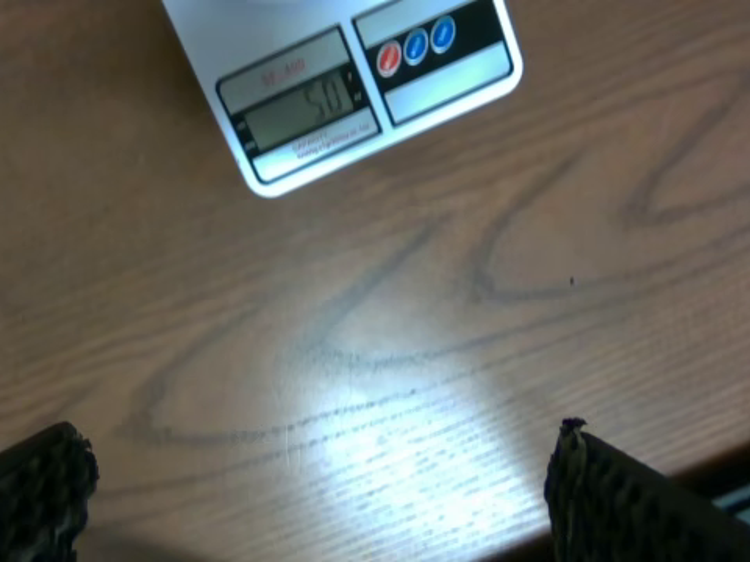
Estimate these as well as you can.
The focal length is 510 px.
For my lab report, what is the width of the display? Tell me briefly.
Roughly 2.1 cm.

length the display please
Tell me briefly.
It measures roughly 5.1 cm.

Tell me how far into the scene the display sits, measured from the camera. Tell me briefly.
Maybe 25.1 cm.

